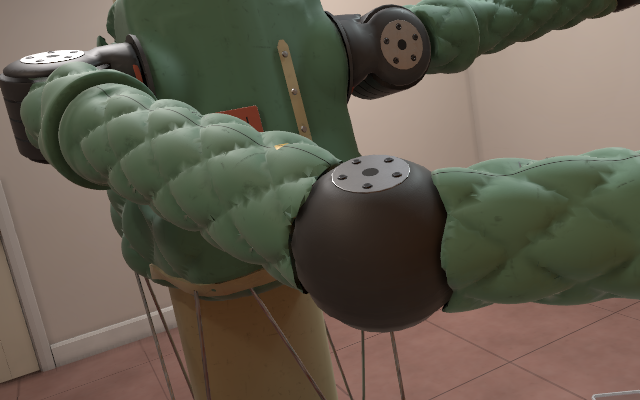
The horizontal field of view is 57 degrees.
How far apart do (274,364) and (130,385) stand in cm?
131.2

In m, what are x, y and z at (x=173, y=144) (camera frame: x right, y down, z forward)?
(-0.119, -0.045, 0.479)

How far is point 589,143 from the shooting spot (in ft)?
8.64

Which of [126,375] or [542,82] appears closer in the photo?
[126,375]

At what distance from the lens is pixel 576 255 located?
1.100 ft

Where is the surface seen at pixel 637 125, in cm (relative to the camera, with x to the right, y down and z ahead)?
(129.7, -30.4, 240.3)

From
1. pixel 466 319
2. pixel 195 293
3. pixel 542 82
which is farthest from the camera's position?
pixel 542 82

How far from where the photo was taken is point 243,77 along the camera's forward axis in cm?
79.1

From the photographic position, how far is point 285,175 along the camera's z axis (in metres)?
0.40

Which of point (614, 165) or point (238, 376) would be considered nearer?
point (614, 165)

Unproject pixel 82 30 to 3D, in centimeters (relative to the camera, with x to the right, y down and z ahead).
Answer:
(-96.0, -68.5, 237.7)

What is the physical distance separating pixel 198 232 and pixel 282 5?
0.34 metres

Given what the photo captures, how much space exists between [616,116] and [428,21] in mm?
1892

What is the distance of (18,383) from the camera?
7.803 feet

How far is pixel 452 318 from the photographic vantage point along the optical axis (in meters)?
2.25

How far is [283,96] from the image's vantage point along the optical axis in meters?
0.81

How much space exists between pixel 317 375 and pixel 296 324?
0.394 feet

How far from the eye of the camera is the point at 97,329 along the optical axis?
2532 mm

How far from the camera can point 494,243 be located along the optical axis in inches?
13.56

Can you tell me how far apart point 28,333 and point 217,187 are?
234.6 centimetres

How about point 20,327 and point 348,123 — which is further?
point 20,327

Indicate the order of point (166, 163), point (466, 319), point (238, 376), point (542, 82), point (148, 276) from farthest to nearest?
point (542, 82)
point (466, 319)
point (238, 376)
point (148, 276)
point (166, 163)

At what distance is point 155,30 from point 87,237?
6.251ft
